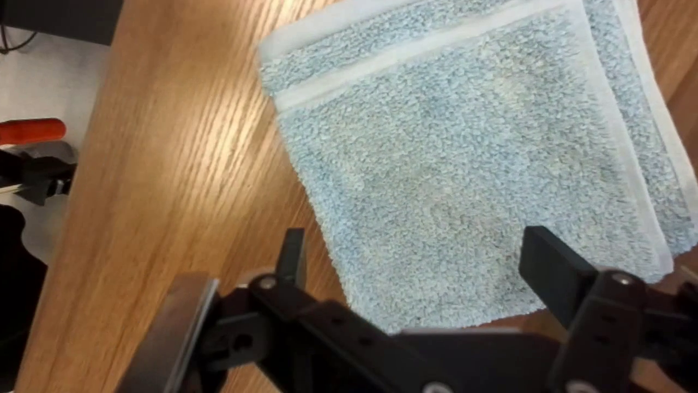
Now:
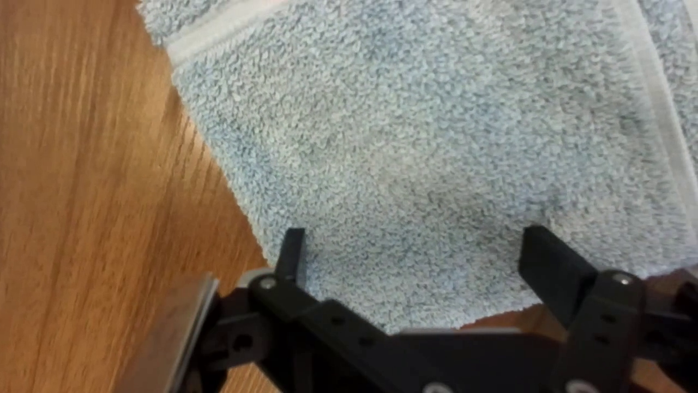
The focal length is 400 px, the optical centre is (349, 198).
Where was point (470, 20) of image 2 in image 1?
[496, 94]
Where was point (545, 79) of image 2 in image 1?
[547, 138]
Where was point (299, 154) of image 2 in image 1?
[364, 181]
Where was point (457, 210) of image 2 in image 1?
[482, 231]
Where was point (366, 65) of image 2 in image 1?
[422, 120]
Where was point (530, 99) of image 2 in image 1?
[536, 151]
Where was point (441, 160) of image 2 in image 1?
[472, 191]
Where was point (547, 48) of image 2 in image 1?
[549, 117]
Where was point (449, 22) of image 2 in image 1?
[481, 94]
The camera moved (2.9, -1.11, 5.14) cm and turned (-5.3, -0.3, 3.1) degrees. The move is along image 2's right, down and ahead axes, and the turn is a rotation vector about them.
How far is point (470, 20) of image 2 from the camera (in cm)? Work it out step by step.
Same point in image 1: (496, 94)
Lens distortion: small
Corrected for the turn = (496, 94) rotated by (5.3, 0.3, -3.1) degrees = (496, 45)
Parallax in x = 496 - 470 = 26 px
Pixels from centre = 496 - 349 = 147 px
Depth = (focal length * move right - pixels from centre * move ahead) / parallax = (400 * 2.9 - 147 * 5.14) / 26 = (1160 - 755.58) / 26 = 404.42 / 26 = 15.6 cm
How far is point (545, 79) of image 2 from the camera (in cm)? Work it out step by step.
Same point in image 1: (547, 138)
Lens distortion: small
Corrected for the turn = (547, 138) rotated by (5.3, 0.3, -3.1) degrees = (549, 88)
Parallax in y = 88 - 79 = 9 px, too small to triangulate
Depth ≈ 15.2 cm
